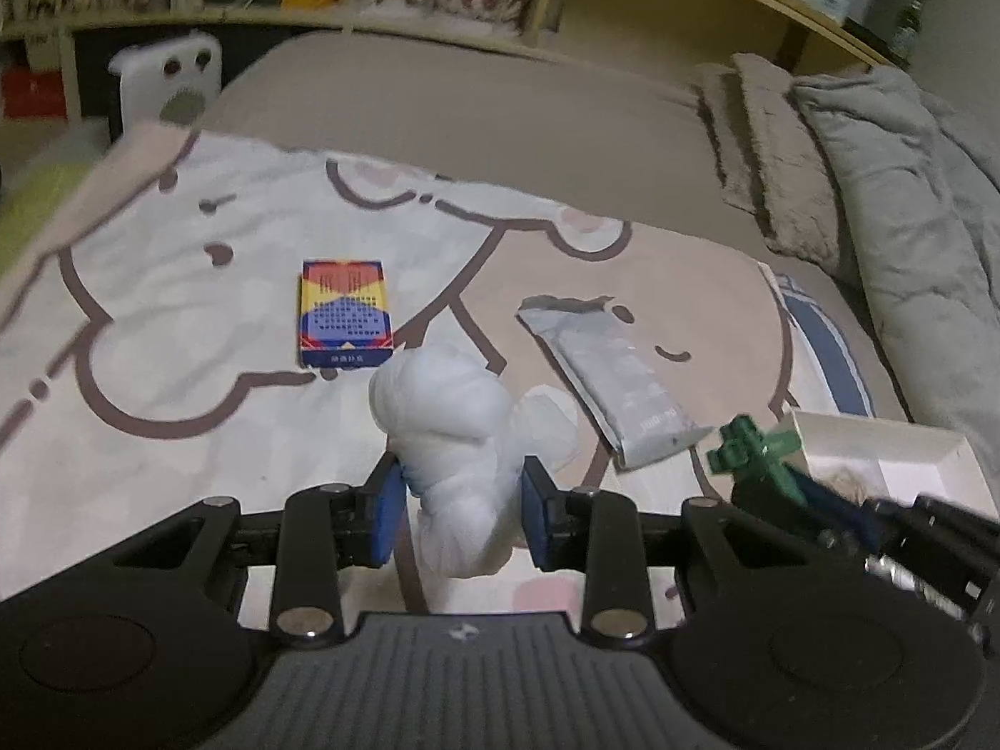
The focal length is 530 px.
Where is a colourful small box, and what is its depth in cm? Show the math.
Pixel: (346, 328)
Edge pixels: (300, 314), (387, 314)
Apparent size = 387 - 300 = 87 px
Actual size: about 5.9 cm
Distance from the camera = focal length * actual size / apparent size = 530 * 5.9 / 87 = 35.9 cm
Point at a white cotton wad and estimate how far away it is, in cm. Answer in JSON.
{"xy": [457, 432], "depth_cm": 13.5}
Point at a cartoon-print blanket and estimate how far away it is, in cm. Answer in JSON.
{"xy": [140, 383], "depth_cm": 28.0}
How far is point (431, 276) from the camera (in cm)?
41.0
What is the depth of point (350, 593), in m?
0.237
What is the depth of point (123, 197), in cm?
38.0
